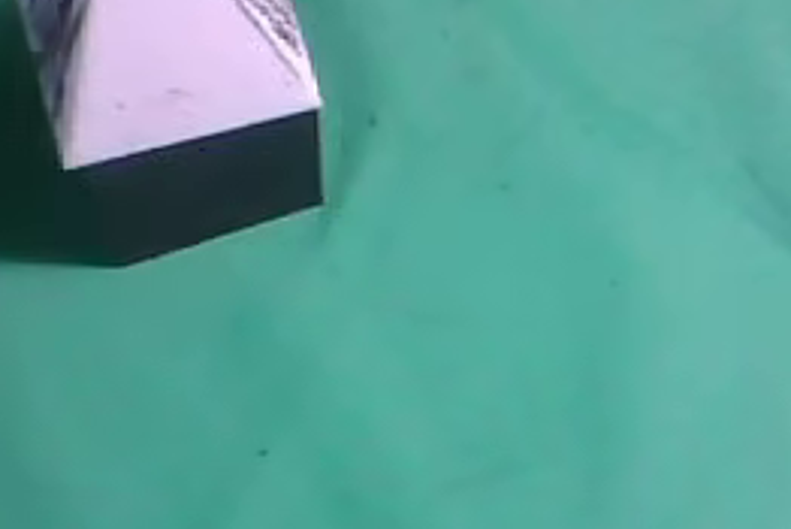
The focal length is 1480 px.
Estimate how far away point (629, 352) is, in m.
0.393
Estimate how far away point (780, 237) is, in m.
0.407
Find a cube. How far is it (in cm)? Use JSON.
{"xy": [197, 185], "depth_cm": 35.5}
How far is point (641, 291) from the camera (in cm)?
40.0
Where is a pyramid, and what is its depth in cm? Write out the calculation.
Position in the image: (158, 31)
Edge pixels: (42, 80), (295, 10)
Apparent size = √((295 - 42)² + (80 - 10)²) = 263 px
Physical size ≈ 5.9 cm
Distance = focal length · physical size / apparent size = 1480 · 5.9 / 263 = 33.2 cm
